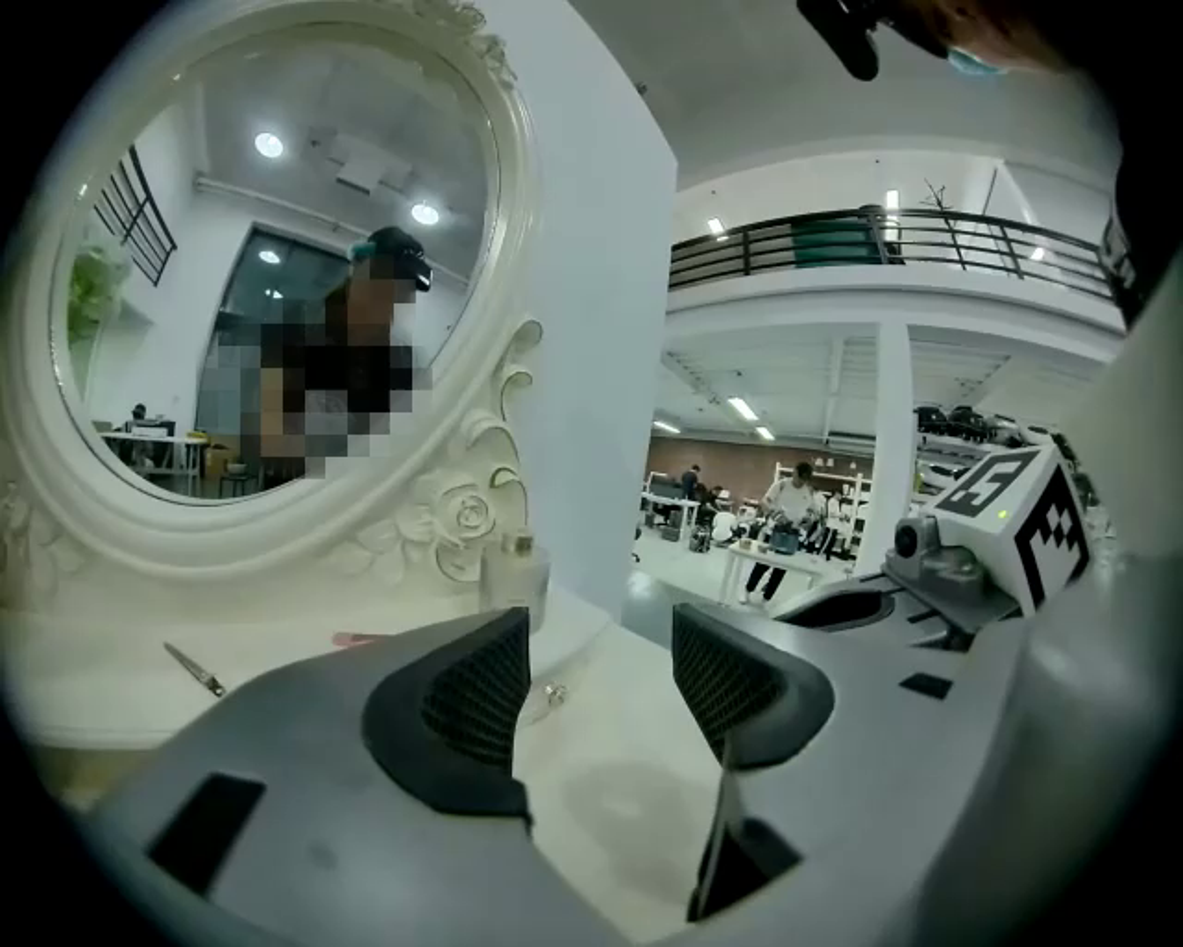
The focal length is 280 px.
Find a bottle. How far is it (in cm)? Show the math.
Position in the image: (514, 570)
Endpoints: (481, 576), (548, 583)
Size in the image = sqrt((548 - 481)^2 + (583 - 576)^2) = 67 px
Actual size: about 6.1 cm
Distance = focal length * actual size / size in the image = 280 * 6.1 / 67 = 25.5 cm
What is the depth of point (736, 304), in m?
2.170
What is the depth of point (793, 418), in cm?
432.7
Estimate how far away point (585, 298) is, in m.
0.413
